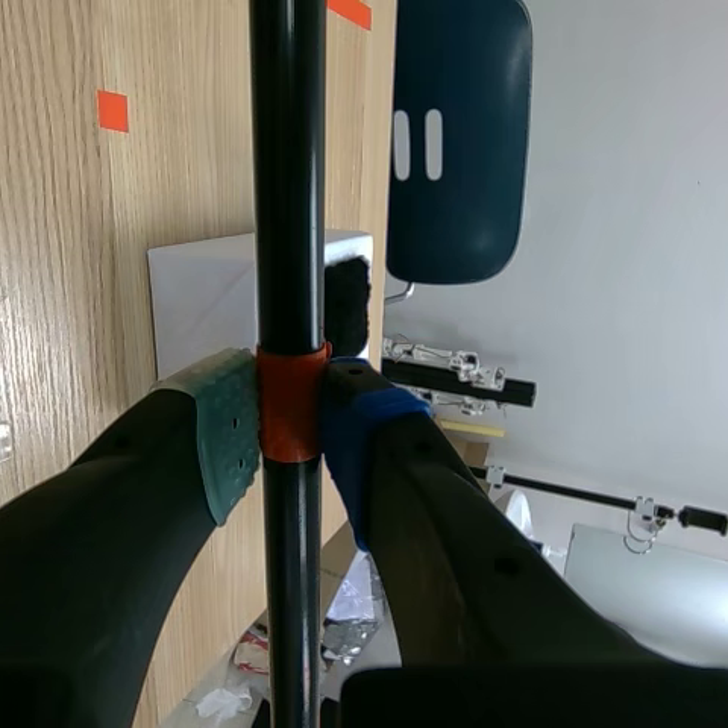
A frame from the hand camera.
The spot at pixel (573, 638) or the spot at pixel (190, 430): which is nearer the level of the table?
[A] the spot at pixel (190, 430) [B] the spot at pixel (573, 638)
A
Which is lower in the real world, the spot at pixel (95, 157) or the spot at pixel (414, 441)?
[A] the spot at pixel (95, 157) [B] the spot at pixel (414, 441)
A
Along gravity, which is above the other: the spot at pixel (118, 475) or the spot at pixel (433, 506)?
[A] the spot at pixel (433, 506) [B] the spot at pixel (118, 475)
A
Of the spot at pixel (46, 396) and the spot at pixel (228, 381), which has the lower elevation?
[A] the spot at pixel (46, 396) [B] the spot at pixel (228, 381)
A
